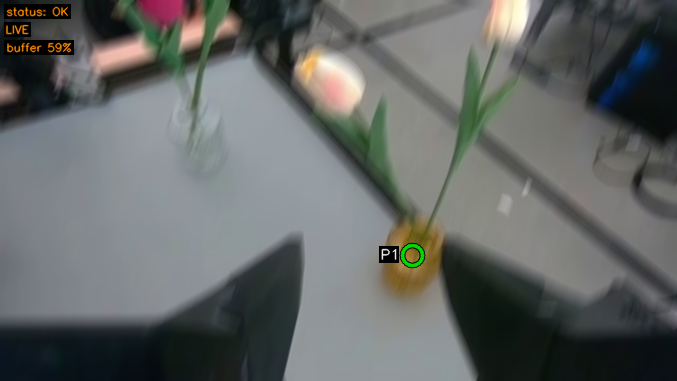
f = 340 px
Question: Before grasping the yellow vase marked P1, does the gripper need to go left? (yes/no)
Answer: No.

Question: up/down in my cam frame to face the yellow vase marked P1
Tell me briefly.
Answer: Should be down.

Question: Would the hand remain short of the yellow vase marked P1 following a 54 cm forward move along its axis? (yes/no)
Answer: No.

